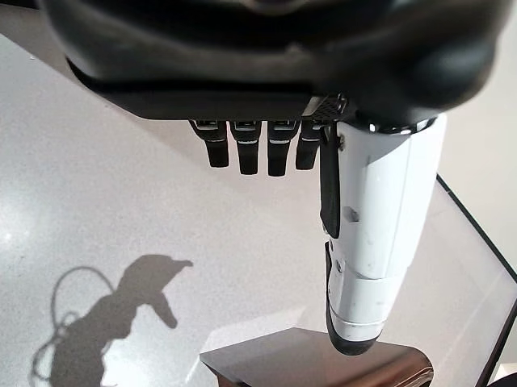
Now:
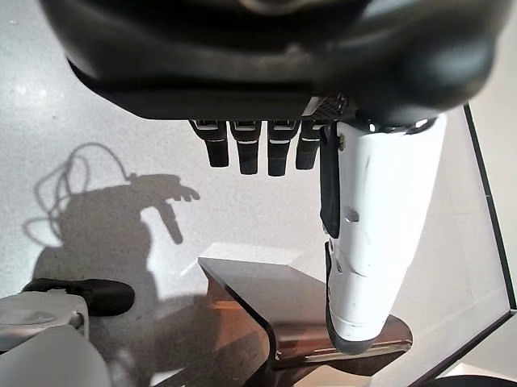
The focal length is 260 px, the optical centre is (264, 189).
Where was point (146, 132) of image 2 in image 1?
[118, 241]
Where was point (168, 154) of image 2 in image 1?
[144, 255]
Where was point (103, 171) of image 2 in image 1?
[81, 295]
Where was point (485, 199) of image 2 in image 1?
[448, 195]
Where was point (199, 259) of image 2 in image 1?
[201, 355]
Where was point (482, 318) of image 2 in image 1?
[499, 309]
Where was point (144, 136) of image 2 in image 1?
[116, 246]
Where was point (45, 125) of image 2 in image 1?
[13, 268]
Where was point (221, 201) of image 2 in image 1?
[209, 284]
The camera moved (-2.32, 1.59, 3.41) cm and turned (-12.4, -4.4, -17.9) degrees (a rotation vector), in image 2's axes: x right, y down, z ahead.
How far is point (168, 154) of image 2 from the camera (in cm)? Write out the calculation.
In image 1: (144, 255)
Lens distortion: small
With the camera's turn undone = (144, 255) rotated by (12.4, 4.4, 17.9) degrees = (164, 162)
Shift in y = 162 − 154 = 8 px, too small to triangulate
Depth by eye ≈ 61.3 cm
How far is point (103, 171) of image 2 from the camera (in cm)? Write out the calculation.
In image 1: (81, 295)
Lens distortion: small
With the camera's turn undone = (81, 295) rotated by (12.4, 4.4, 17.9) degrees = (102, 179)
Shift in y = 179 − 171 = 8 px, too small to triangulate
Depth by eye ≈ 54.3 cm
